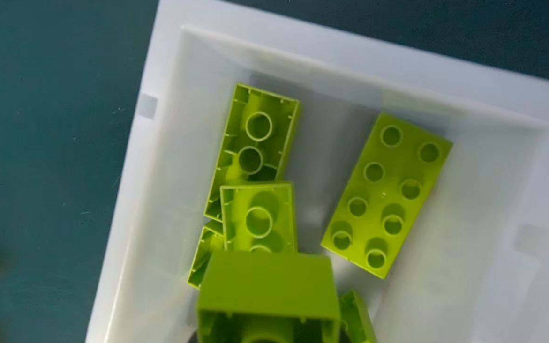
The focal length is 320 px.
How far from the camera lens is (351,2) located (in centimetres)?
15.5

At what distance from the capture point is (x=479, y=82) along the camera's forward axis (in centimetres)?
8.0

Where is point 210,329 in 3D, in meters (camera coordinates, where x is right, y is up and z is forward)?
(-0.015, -0.034, 0.072)

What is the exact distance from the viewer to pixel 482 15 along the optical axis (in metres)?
0.144

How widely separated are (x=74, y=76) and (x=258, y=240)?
0.522 ft

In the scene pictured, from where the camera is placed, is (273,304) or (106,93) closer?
(273,304)

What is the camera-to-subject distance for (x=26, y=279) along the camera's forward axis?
0.218 metres

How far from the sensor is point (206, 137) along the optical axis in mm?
130

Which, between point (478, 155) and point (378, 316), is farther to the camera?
point (378, 316)

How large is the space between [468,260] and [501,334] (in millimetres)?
20

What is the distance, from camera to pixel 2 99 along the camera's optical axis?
8.11 inches

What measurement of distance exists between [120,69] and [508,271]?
0.201 meters

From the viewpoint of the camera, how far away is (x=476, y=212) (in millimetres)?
104

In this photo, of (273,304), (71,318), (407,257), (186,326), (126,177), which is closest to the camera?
(273,304)

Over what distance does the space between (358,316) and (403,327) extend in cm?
2.1

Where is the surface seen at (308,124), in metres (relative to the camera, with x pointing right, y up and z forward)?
(0.017, 0.022, 0.161)

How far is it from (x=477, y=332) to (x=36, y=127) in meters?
0.252

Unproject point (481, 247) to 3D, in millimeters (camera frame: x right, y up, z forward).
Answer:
(59, -20, 95)

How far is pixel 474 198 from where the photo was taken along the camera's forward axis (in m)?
0.107

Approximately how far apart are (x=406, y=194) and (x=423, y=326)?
0.047 metres

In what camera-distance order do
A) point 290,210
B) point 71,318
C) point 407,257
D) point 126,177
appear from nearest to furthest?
1. point 126,177
2. point 290,210
3. point 407,257
4. point 71,318

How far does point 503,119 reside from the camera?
3.34 inches
